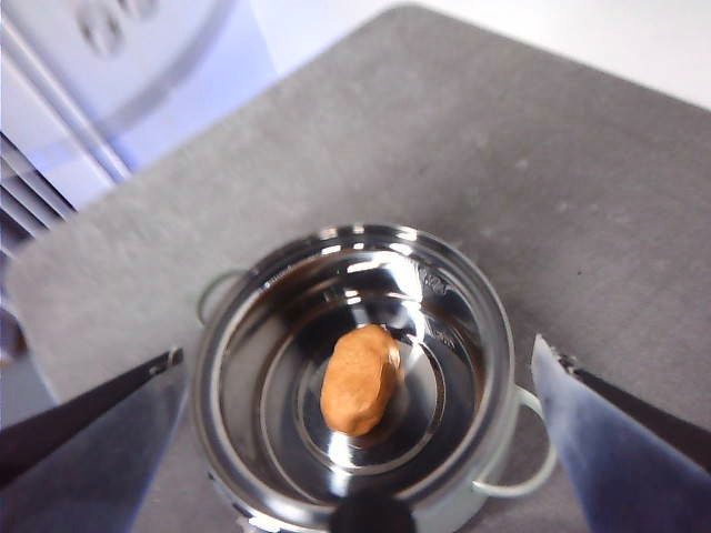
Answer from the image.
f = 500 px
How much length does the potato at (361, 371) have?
8.8 cm.
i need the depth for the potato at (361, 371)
38.8 cm.
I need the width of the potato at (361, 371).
5.5 cm.
